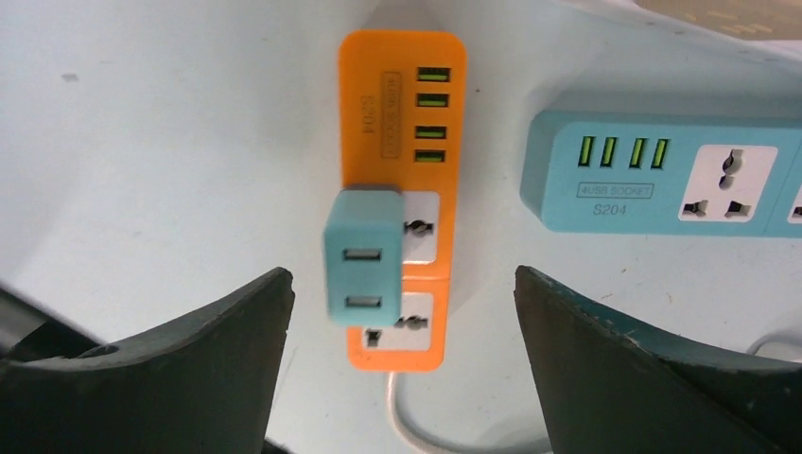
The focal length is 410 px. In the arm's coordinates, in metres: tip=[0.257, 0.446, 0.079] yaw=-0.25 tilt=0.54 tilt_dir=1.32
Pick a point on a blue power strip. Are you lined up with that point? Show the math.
Blue power strip: at (630, 174)
Going straight down, the gripper lands at: (402, 275)
Error right in the picture ≈ 0.097 m
Error up in the picture ≈ 0.030 m
Picture right, in the arm's axes = (cos(yaw), sin(yaw)) = (cos(-0.25), sin(-0.25)) = (0.969, -0.247)
Picture up, in the arm's axes = (-sin(yaw), cos(yaw)) = (0.247, 0.969)
Move = error right * picture right + error up * picture up = 0.097 * (0.969, -0.247) + 0.030 * (0.247, 0.969) = (0.101, 0.005) m
Goal = tip + move = (0.257, 0.446) + (0.101, 0.005) = (0.358, 0.451) m
Distance to move = sqrt(0.101^2 + 0.005^2) = 0.101 m
Lined up (within 0.02 m)? 0.101 >= 0.02, so no
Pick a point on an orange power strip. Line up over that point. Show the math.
Orange power strip: at (402, 66)
Going straight down, the gripper lands at: (402, 275)
Error right in the picture ≈ 0.000 m
Error up in the picture ≈ 0.072 m
Picture right, in the arm's axes = (cos(yaw), sin(yaw)) = (cos(-0.25), sin(-0.25)) = (0.969, -0.247)
Picture up, in the arm's axes = (-sin(yaw), cos(yaw)) = (0.247, 0.969)
Move = error right * picture right + error up * picture up = 0.000 * (0.969, -0.247) + 0.072 * (0.247, 0.969) = (0.018, 0.070) m
Goal = tip + move = (0.257, 0.446) + (0.018, 0.070) = (0.275, 0.516) m
Distance to move = sqrt(0.018^2 + 0.070^2) = 0.072 m
Lined up before the move (within 0.02 m)? 0.072 >= 0.02, so no
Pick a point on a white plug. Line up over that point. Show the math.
White plug: at (730, 170)
Going straight down, the gripper lands at: (402, 275)
Error right in the picture ≈ 0.143 m
Error up in the picture ≈ 0.030 m
Picture right, in the arm's axes = (cos(yaw), sin(yaw)) = (cos(-0.25), sin(-0.25)) = (0.969, -0.247)
Picture up, in the arm's axes = (-sin(yaw), cos(yaw)) = (0.247, 0.969)
Move = error right * picture right + error up * picture up = 0.143 * (0.969, -0.247) + 0.030 * (0.247, 0.969) = (0.146, -0.006) m
Goal = tip + move = (0.257, 0.446) + (0.146, -0.006) = (0.403, 0.440) m
Distance to move = sqrt(0.146^2 + (-0.006)^2) = 0.146 m
Lined up before the move (within 0.02 m)? 0.146 >= 0.02, so no
